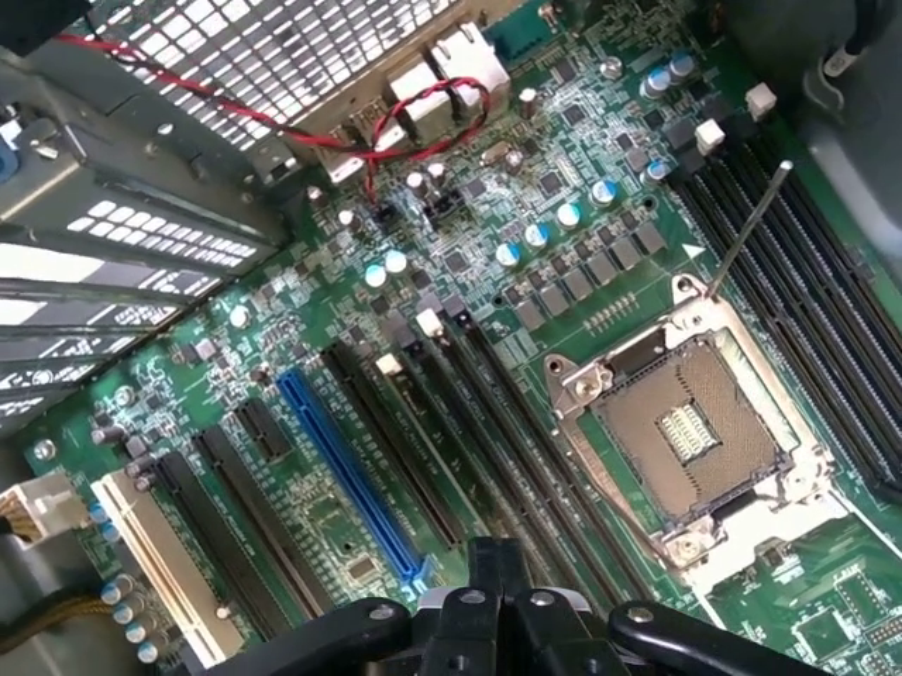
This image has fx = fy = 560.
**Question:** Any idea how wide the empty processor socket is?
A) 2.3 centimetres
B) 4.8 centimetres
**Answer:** B

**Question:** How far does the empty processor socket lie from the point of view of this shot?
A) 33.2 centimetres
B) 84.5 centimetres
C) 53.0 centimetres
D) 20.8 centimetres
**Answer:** D

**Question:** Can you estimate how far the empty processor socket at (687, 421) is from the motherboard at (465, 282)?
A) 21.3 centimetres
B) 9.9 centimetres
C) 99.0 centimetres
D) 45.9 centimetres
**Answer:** B

